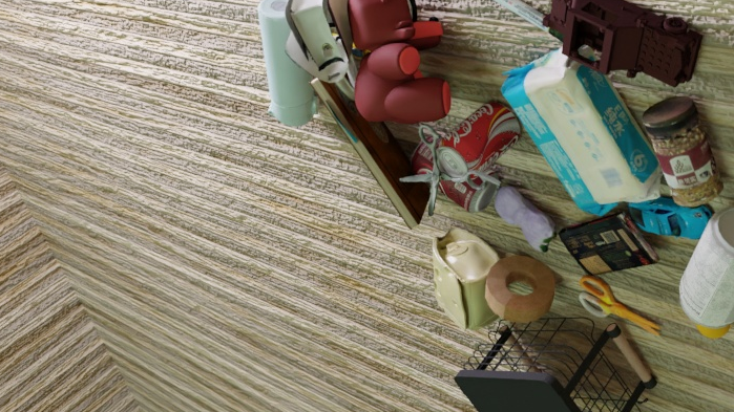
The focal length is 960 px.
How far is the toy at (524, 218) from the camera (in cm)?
126.9
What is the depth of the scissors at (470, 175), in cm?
115.9
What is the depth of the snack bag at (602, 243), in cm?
118.9
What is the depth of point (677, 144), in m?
0.985
